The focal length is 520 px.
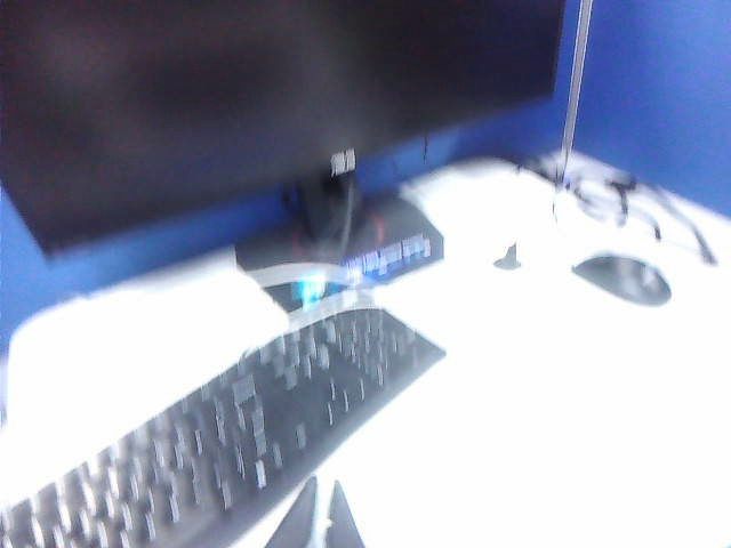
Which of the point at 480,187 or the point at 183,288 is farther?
the point at 480,187

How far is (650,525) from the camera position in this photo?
373 millimetres

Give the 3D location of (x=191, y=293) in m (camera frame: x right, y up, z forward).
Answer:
(-0.227, -0.023, 0.643)

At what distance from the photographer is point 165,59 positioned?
447 millimetres

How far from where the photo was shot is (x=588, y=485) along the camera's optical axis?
15.91 inches

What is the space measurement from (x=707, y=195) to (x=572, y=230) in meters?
0.238

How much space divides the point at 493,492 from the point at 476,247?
325mm

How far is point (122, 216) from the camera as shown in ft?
1.639

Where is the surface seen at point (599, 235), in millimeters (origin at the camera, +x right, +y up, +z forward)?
(279, 50, 650)

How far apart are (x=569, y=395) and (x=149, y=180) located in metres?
0.438

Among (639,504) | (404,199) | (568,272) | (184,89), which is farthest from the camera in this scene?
(404,199)

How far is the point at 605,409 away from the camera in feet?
1.498

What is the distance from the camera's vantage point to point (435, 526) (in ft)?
1.279

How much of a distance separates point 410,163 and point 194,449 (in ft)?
1.739

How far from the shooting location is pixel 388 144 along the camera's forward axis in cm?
60.7

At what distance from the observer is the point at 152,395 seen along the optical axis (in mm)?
504

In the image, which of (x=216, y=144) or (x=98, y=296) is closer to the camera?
(x=216, y=144)
